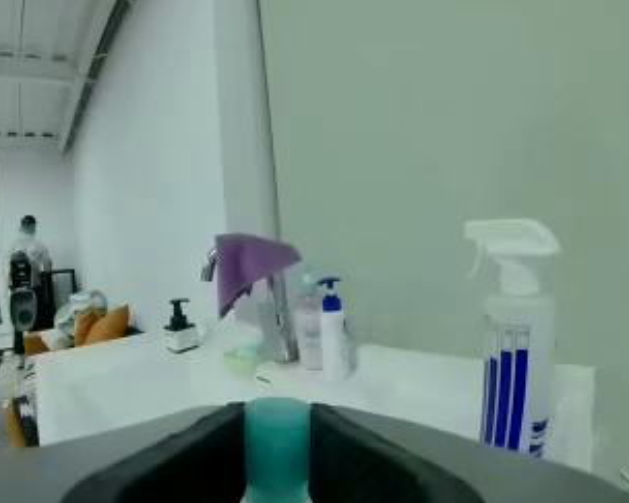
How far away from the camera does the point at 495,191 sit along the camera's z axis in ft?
1.840

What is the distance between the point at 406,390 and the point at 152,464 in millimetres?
466

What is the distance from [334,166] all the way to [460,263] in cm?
39.7

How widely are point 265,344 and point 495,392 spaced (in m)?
0.466

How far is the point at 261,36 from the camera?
952 millimetres

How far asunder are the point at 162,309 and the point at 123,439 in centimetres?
132.7

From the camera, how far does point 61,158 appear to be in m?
3.491

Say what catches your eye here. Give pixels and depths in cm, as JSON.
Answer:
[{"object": "blue-striped spray bottle", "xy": [516, 342], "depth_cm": 21.9}, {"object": "teal cap", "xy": [278, 456], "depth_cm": 9.2}, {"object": "purple cloth", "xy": [251, 268], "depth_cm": 55.6}]

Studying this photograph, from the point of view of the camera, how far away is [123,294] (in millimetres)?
1721

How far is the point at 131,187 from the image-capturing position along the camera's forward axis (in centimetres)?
144.7

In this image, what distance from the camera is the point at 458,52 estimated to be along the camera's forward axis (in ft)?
1.862

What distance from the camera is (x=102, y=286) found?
2.207m

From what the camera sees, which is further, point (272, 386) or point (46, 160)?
point (46, 160)

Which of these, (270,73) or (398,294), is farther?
(270,73)

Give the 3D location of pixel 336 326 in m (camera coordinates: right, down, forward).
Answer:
(0.035, 0.119, 0.494)

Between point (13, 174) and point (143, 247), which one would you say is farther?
point (13, 174)

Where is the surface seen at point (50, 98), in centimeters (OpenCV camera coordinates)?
(-287.3, -172.3, 256.6)

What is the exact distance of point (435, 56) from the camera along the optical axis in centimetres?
59.9
